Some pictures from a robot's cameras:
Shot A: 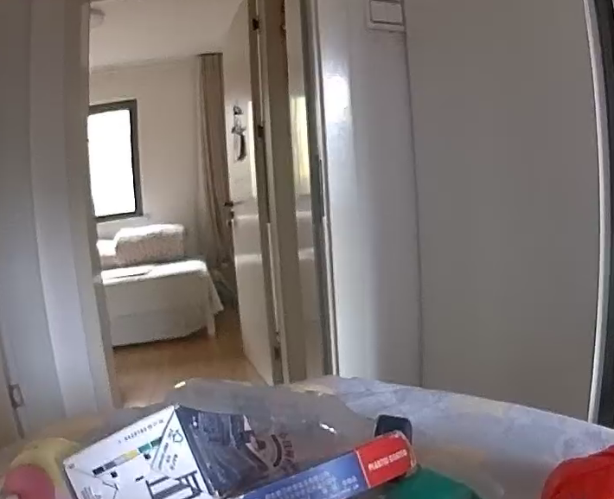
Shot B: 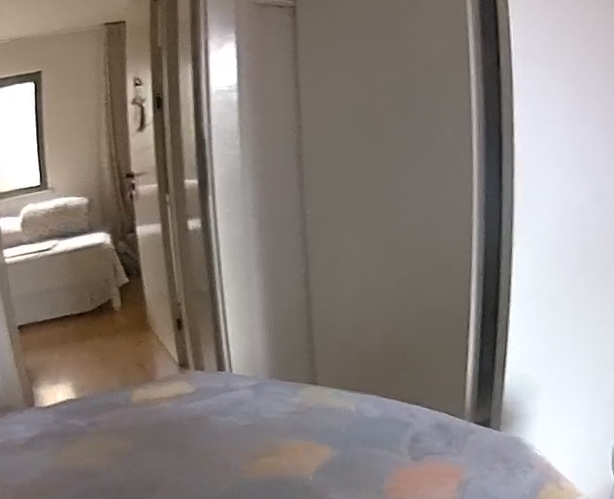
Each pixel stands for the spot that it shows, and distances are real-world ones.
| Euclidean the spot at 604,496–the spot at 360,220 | 66 centimeters |
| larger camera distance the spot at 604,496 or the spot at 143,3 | the spot at 143,3 |
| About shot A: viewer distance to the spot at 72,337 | 209 centimeters |
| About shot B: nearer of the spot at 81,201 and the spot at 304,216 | the spot at 304,216 |
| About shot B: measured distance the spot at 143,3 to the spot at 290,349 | 208 centimeters |
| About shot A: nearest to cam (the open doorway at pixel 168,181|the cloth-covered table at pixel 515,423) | the cloth-covered table |
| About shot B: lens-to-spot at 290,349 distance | 113 centimeters |
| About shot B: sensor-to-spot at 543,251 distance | 59 centimeters |
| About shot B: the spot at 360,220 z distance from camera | 88 centimeters |
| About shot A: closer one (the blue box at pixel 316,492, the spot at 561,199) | the blue box at pixel 316,492 |
